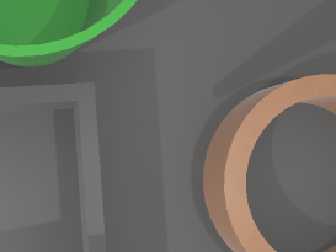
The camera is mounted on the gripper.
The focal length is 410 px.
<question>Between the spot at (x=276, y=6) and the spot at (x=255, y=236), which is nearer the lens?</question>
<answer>the spot at (x=255, y=236)</answer>
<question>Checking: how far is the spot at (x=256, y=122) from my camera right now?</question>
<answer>18.8 cm</answer>
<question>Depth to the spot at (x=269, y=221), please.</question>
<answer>21.4 cm</answer>
